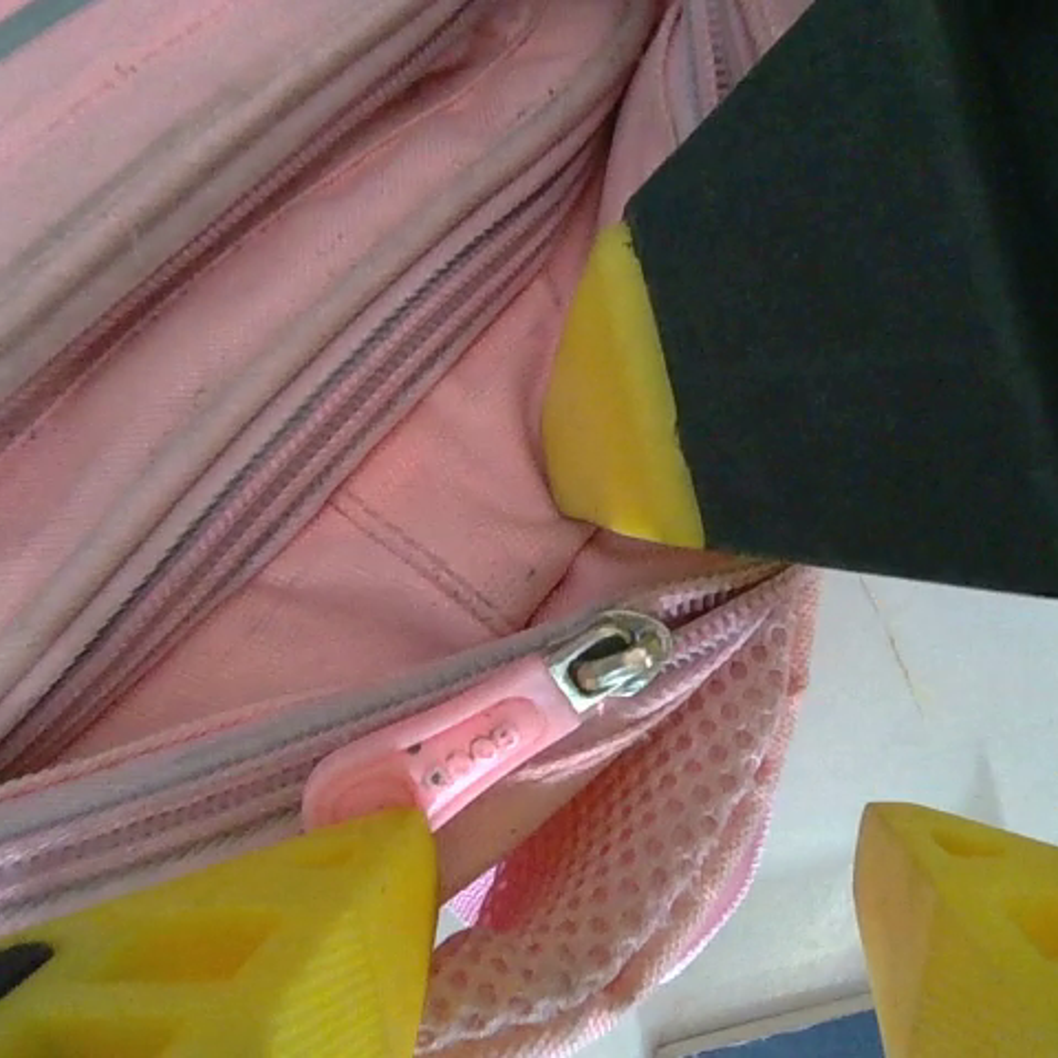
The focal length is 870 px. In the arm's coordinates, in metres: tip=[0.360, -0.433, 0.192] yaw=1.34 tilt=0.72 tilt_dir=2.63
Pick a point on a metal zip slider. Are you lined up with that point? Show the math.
Metal zip slider: at (613, 657)
Where the gripper would land if it went straight down: (646, 850)
Offset right in the picture ≈ -0.005 m
Offset up in the picture ≈ 0.019 m
Picture right, in the arm's axes = (cos(yaw), sin(yaw)) = (cos(1.34), sin(1.34)) = (0.229, 0.973)
Picture up, in the arm's axes = (-sin(yaw), cos(yaw)) = (-0.973, 0.229)
Move = offset right * picture right + offset up * picture up = -0.005 * (0.229, 0.973) + 0.019 * (-0.973, 0.229) = (-0.020, -0.001) m
Target = tip + move = (0.360, -0.433) + (-0.020, -0.001) = (0.340, -0.434) m
Distance to move = sqrt((-0.020)^2 + (-0.001)^2) = 0.02002 m
Lined up (within 0.02 m)? 0.02002 >= 0.02, so no
